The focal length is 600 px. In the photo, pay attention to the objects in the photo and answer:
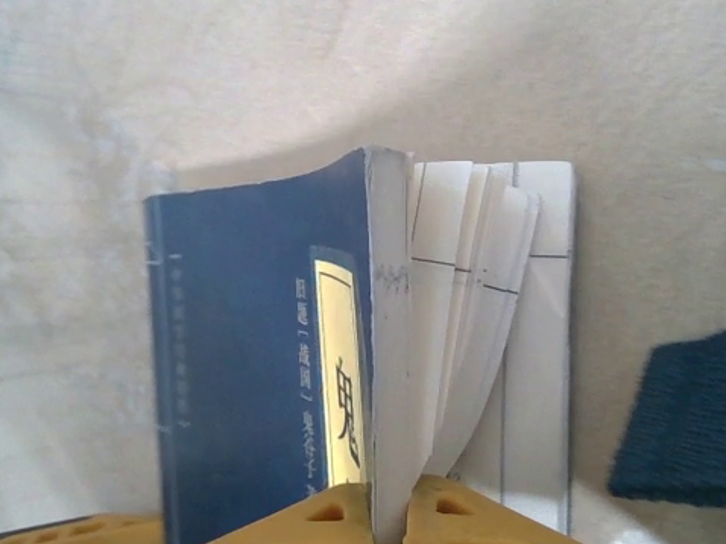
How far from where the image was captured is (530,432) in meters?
0.099

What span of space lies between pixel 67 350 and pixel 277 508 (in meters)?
0.152

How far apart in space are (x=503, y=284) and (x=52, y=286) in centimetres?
21.8

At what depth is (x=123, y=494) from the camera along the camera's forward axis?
22.1cm

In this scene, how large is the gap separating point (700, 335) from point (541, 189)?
33 millimetres

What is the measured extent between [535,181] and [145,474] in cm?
17.4

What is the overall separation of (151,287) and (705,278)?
146 millimetres

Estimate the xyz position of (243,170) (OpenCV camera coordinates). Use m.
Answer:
(-0.030, -0.026, 0.154)

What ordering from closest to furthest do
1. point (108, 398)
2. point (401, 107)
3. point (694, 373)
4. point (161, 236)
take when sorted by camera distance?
1. point (694, 373)
2. point (401, 107)
3. point (161, 236)
4. point (108, 398)

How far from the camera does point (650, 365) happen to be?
0.284ft

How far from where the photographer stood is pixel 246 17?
0.149 metres

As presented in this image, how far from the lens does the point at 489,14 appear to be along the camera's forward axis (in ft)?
0.337

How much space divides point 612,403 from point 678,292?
0.020 meters

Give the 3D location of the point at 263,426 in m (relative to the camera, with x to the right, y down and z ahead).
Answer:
(-0.023, 0.036, 0.138)

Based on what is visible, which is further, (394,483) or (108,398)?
(108,398)

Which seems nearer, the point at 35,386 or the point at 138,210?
the point at 138,210

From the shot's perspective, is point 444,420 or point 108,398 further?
point 108,398

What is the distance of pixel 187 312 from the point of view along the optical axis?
16.2cm

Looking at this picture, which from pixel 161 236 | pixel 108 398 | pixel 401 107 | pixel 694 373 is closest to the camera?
pixel 694 373

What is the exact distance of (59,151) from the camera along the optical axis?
0.236m

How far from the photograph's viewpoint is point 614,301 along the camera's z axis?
9.1cm

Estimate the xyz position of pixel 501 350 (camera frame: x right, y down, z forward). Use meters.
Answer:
(0.023, 0.013, 0.098)

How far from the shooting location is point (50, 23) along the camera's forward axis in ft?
0.765
